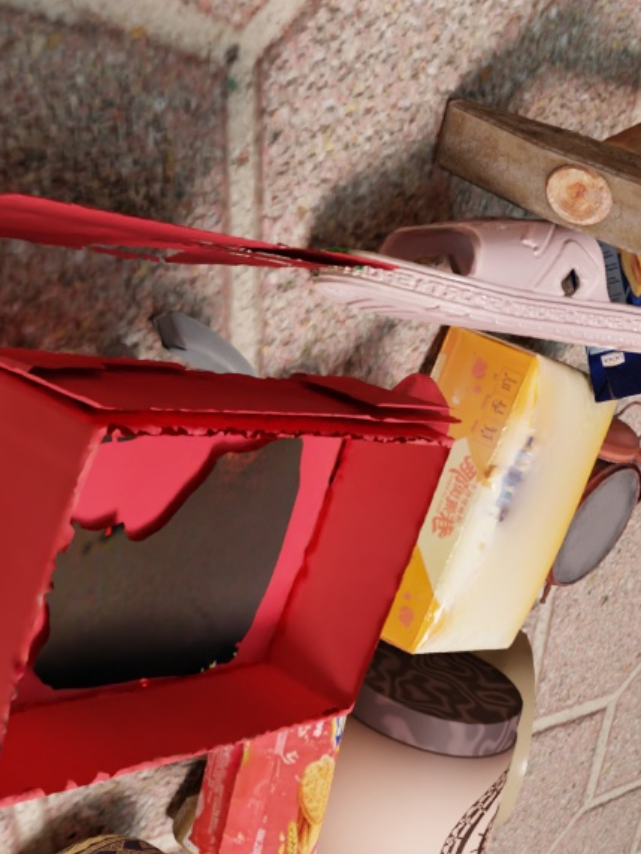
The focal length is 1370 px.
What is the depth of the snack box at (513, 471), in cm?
87.2
